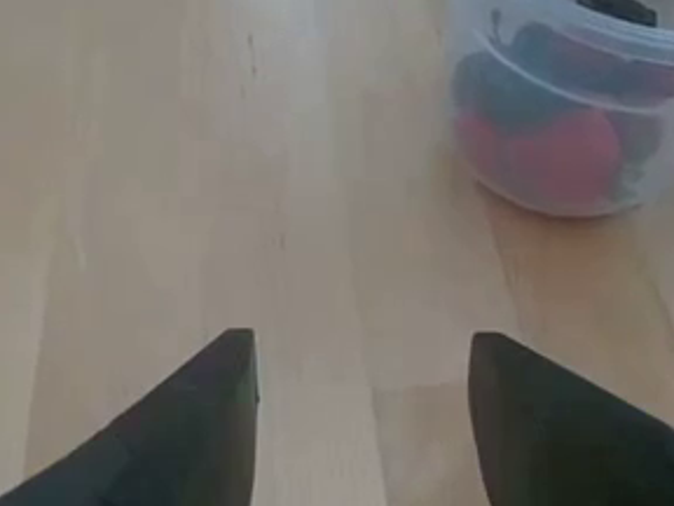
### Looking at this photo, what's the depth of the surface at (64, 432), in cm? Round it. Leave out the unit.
20

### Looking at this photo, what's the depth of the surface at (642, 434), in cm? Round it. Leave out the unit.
8

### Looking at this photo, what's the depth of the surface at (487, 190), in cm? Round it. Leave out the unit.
26

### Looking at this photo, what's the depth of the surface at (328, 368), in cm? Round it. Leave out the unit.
21

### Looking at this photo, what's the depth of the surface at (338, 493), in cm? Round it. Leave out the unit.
19

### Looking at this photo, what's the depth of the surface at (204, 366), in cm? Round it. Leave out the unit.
9

